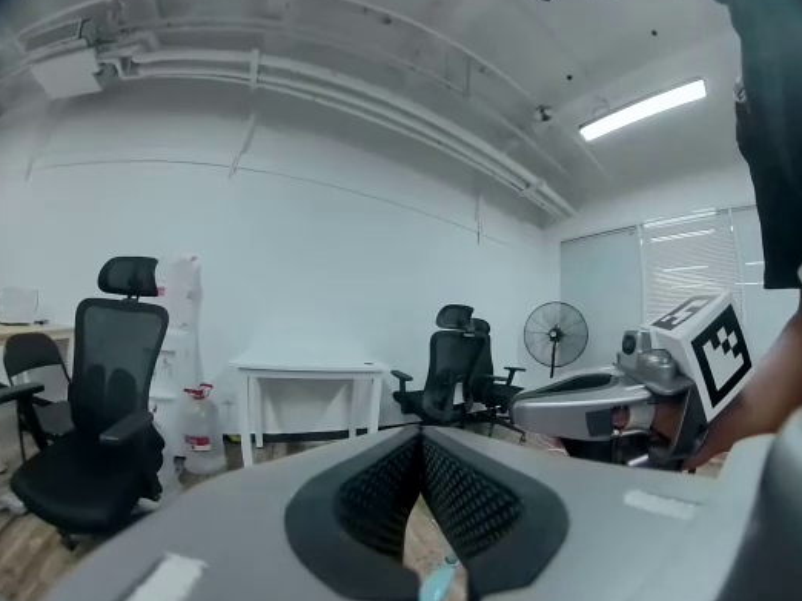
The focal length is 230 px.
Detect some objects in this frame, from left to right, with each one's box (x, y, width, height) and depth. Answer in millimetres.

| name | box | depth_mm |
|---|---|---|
| white table | [232, 350, 155, 117] | 989 |
| black office chair | [392, 304, 94, 122] | 1510 |
| black office chair | [470, 318, 55, 119] | 1924 |
| black pedestal fan | [524, 301, 64, 77] | 2322 |

